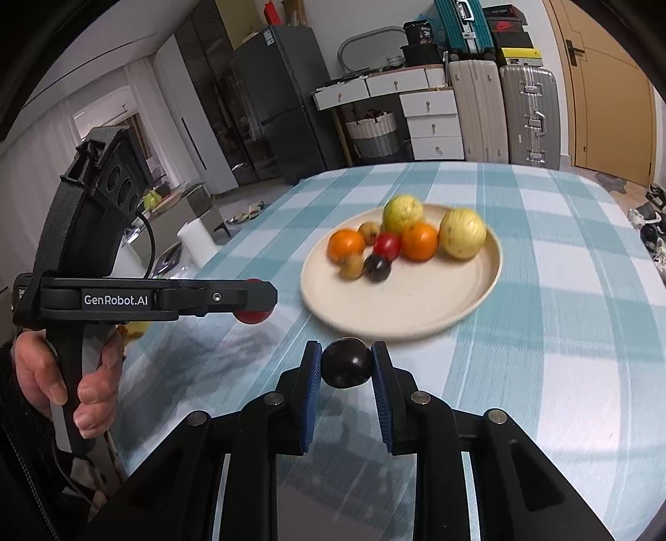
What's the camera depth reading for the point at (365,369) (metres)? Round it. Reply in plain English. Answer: That's 0.11 meters.
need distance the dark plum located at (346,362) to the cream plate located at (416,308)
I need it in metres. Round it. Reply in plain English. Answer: I get 0.12 meters.
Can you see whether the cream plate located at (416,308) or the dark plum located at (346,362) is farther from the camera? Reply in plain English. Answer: It's the cream plate.
